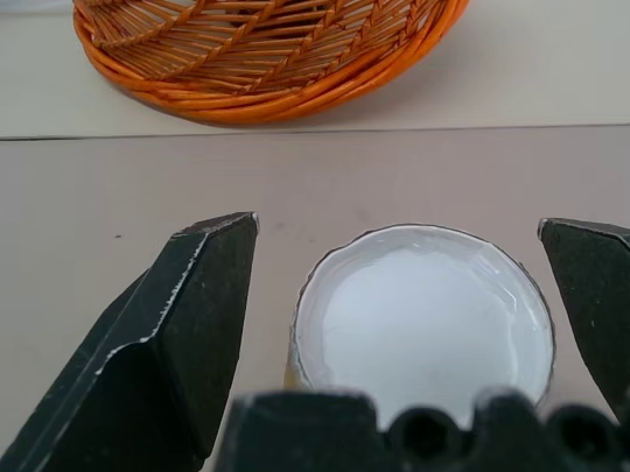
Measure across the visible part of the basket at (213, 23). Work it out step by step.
Physical span ≈ 23.2 cm
Edges: (75, 23), (452, 23)
Span in pixels = 452 - 75 = 377 px
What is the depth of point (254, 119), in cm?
25.7
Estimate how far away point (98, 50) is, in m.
0.270
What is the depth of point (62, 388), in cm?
5.4
